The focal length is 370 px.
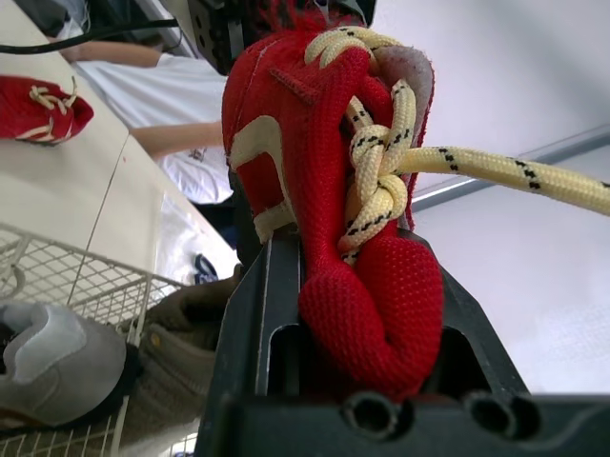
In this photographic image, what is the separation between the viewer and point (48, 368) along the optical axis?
0.612ft

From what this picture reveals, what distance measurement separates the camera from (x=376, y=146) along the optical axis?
0.216ft

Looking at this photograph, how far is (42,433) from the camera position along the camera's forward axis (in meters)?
0.220

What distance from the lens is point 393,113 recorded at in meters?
0.070

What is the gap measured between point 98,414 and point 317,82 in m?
0.230

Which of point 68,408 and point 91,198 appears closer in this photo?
point 68,408

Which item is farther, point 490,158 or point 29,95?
point 29,95

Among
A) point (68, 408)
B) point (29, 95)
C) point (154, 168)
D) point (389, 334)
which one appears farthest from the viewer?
point (154, 168)

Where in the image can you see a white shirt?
[181, 96]

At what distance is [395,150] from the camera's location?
6.6 cm

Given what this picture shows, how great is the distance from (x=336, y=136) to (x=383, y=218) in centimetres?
1.7

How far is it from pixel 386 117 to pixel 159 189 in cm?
65.4

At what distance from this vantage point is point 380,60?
80 mm

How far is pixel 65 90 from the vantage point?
0.541m

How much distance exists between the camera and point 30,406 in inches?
7.45

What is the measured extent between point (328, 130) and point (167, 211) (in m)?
0.630

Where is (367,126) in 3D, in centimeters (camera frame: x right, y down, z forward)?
(1.2, -1.9, 6.8)

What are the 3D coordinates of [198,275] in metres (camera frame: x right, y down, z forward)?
(-0.178, 0.078, 0.636)

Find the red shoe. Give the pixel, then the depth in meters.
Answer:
[335, 191], 0.068 meters
